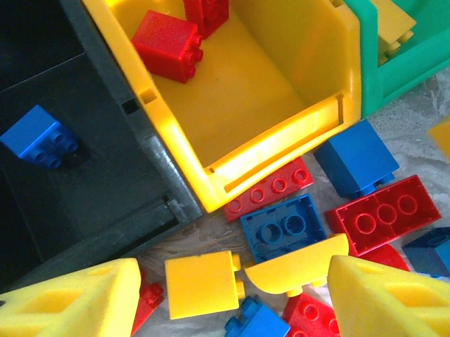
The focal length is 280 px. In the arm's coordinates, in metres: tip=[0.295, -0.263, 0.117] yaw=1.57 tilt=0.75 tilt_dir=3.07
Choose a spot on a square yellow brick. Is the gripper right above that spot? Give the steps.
Square yellow brick: at (200, 284)
Going straight down, the gripper lands at: (225, 265)
Error right in the image ≈ -0.014 m
Error up in the image ≈ -0.010 m
Image right, in the arm's axes = (cos(yaw), sin(yaw)) = (cos(1.57), sin(1.57)) = (0.001, 1.000)
Image up, in the arm's axes = (-sin(yaw), cos(yaw)) = (-1.000, 0.001)
Move = error right × image right + error up × image up = -0.014 × (0.001, 1.000) + (-0.010) × (-1.000, 0.001) = (0.010, -0.014) m
Target = tip + move = (0.295, -0.263) + (0.010, -0.014) = (0.305, -0.277) m
Length of the move = √(0.010² + (-0.014)²) = 0.017 m
Lined up (within 0.02 m)? 0.017 < 0.02, so yes
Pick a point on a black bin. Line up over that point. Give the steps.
Black bin: at (84, 197)
Going straight down, the gripper lands at: (225, 265)
Error right in the image ≈ -0.099 m
Error up in the image ≈ 0.045 m
Image right, in the arm's axes = (cos(yaw), sin(yaw)) = (cos(1.57), sin(1.57)) = (0.001, 1.000)
Image up, in the arm's axes = (-sin(yaw), cos(yaw)) = (-1.000, 0.001)
Move = error right × image right + error up × image up = -0.099 × (0.001, 1.000) + 0.045 × (-1.000, 0.001) = (-0.045, -0.099) m
Target = tip + move = (0.295, -0.263) + (-0.045, -0.099) = (0.250, -0.362) m
Length of the move = √((-0.045)² + (-0.099)²) = 0.109 m
Lined up to begin with (within 0.02 m)? 0.109 ≥ 0.02, so no
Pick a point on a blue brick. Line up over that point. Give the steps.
Blue brick: at (39, 137)
Going straight down, the gripper lands at: (225, 265)
Error right in the image ≈ -0.117 m
Error up in the image ≈ 0.077 m
Image right, in the arm's axes = (cos(yaw), sin(yaw)) = (cos(1.57), sin(1.57)) = (0.001, 1.000)
Image up, in the arm's axes = (-sin(yaw), cos(yaw)) = (-1.000, 0.001)
Move = error right × image right + error up × image up = -0.117 × (0.001, 1.000) + 0.077 × (-1.000, 0.001) = (-0.077, -0.117) m
Target = tip + move = (0.295, -0.263) + (-0.077, -0.117) = (0.218, -0.380) m
Length of the move = √((-0.077)² + (-0.117)²) = 0.140 m
Lined up to begin with (within 0.02 m)? 0.140 ≥ 0.02, so no
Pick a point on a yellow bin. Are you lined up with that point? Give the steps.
Yellow bin: at (281, 140)
Going straight down, the gripper lands at: (225, 265)
Error right in the image ≈ 0.034 m
Error up in the image ≈ 0.072 m
Image right, in the arm's axes = (cos(yaw), sin(yaw)) = (cos(1.57), sin(1.57)) = (0.001, 1.000)
Image up, in the arm's axes = (-sin(yaw), cos(yaw)) = (-1.000, 0.001)
Move = error right × image right + error up × image up = 0.034 × (0.001, 1.000) + 0.072 × (-1.000, 0.001) = (-0.072, 0.034) m
Target = tip + move = (0.295, -0.263) + (-0.072, 0.034) = (0.223, -0.229) m
Length of the move = √((-0.072)² + 0.034²) = 0.080 m
Lined up (within 0.02 m)? 0.080 ≥ 0.02, so no
